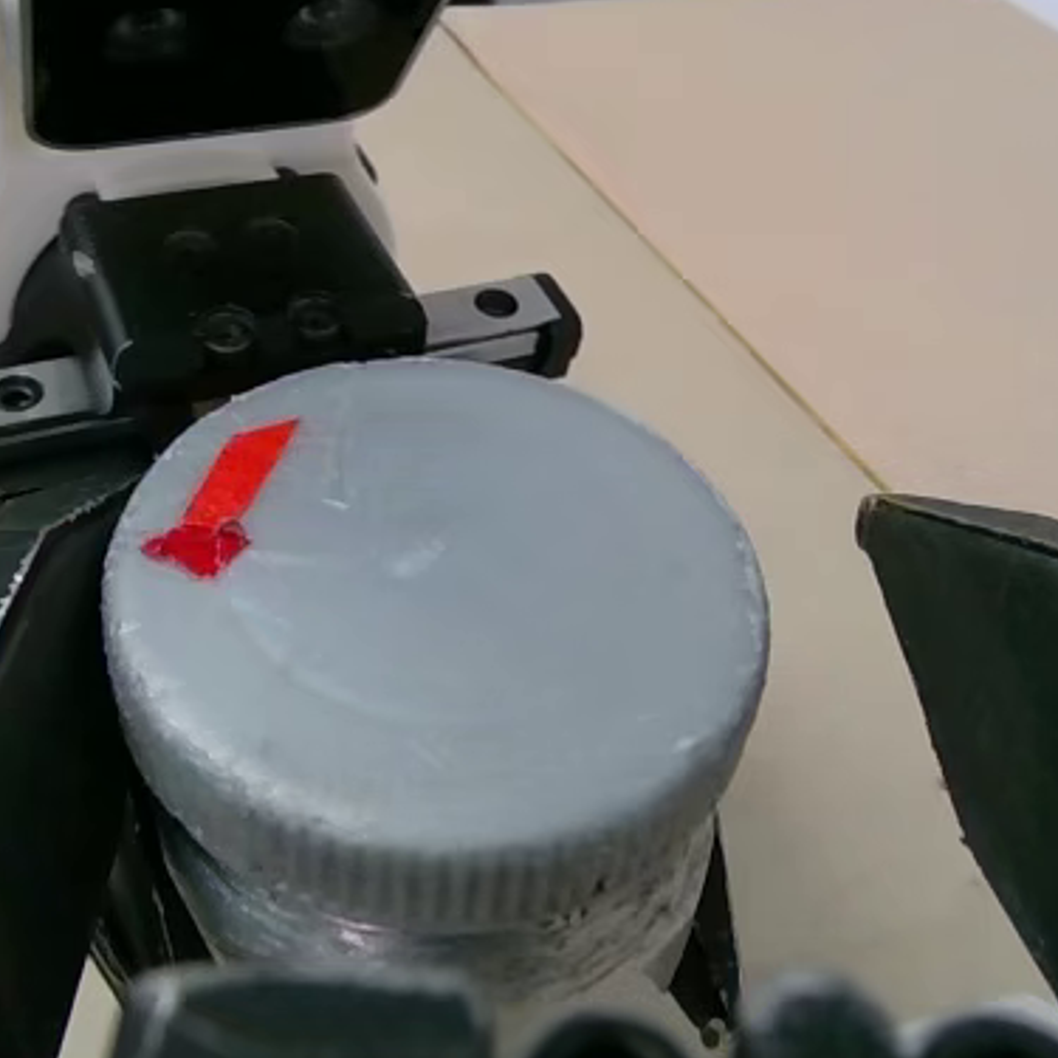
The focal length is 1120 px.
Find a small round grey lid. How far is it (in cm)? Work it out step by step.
Location: (461, 698)
Edges: (108, 643), (765, 643)
Size in pixels = 765 - 108 = 657 px
True size ~ 4.5 cm
Distance from the camera = focal length * true size / size in pixels = 1120 * 4.5 / 657 = 7.7 cm
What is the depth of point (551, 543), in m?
0.084
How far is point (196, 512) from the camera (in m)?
0.082
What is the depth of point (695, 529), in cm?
8.6
